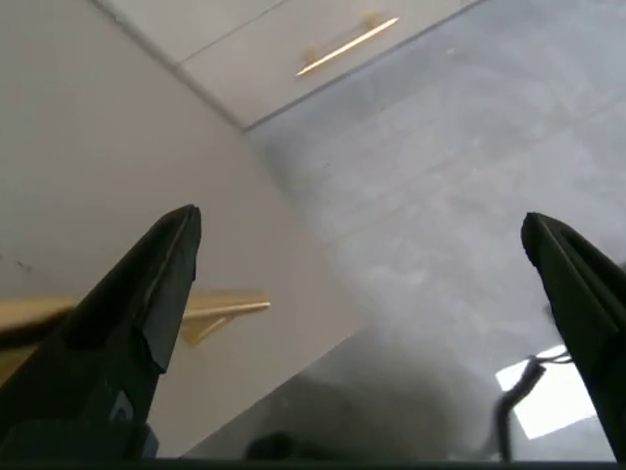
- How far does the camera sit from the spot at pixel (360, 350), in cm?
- 75.1 cm.
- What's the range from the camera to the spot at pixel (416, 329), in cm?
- 73.2 cm.
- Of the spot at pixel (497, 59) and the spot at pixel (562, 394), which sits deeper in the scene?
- The spot at pixel (497, 59).
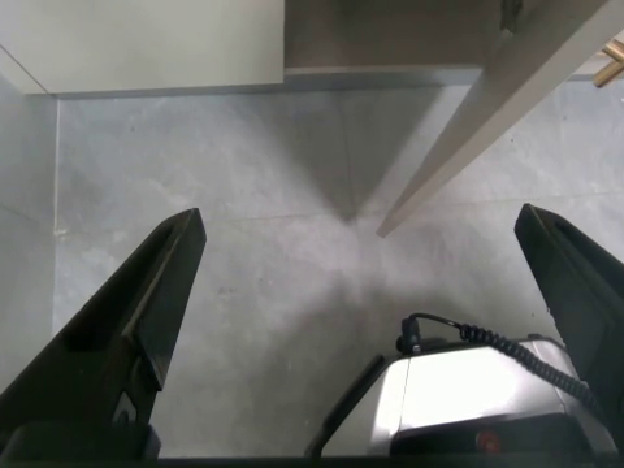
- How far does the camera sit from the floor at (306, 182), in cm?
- 82.7 cm.
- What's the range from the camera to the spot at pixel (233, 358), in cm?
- 75.2 cm.
